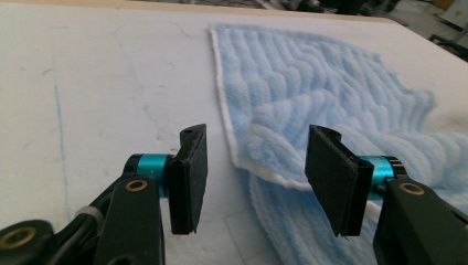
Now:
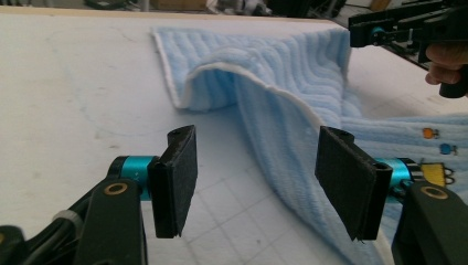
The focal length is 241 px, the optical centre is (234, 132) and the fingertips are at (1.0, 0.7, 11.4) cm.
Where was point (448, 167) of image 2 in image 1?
out of view
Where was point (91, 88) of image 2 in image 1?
[152, 86]
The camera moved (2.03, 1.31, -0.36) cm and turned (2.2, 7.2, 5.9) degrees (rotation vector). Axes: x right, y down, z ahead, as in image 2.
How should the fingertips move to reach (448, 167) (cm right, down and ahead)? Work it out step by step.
Same point in image 1: out of view, so can't triangulate
Estimated depth ~ 16.0 cm
Right of the camera ~ 14.4 cm
Down from the camera ~ 2.3 cm
From the fingertips = (right, down, depth) - fingertips = (14.4, 2.3, 16.0) - (1.0, 0.7, 11.4) = (13.4, 1.6, 4.6) cm
Is that point where the fingertips would close? no
